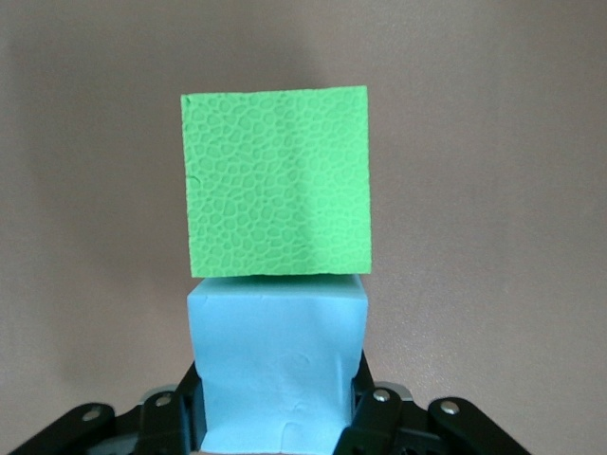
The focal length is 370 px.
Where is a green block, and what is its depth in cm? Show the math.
Pixel: (277, 160)
Endpoints: (273, 92), (282, 274)
Span in the image = sqrt((282 - 273)**2 + (274 - 92)**2) = 182 px
Physical span ~ 5.7 cm
Distance from the camera = focal length * physical span / span in the image = 370 * 5.7 / 182 = 11.6 cm
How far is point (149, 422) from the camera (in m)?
0.101
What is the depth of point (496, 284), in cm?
18.0
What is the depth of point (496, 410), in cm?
18.7
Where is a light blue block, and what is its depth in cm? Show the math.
Pixel: (277, 340)
Endpoints: (195, 364), (358, 364)
Span in the image = 358 - 195 = 163 px
Physical span ~ 5.4 cm
Distance from the camera = focal length * physical span / span in the image = 370 * 5.4 / 163 = 12.3 cm
